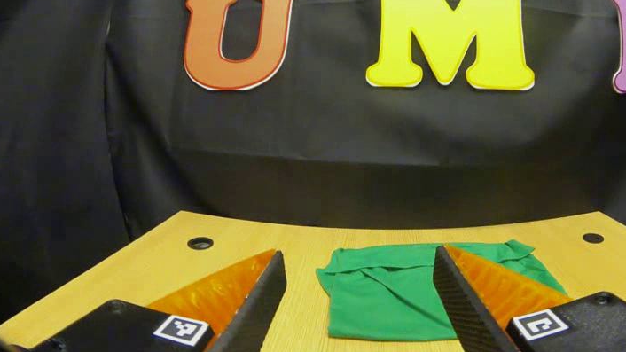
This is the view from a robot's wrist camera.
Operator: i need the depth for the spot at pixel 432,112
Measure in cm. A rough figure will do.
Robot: 47 cm
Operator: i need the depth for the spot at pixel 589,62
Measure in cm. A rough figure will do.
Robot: 33 cm
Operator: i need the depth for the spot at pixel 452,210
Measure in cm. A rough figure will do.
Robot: 53 cm
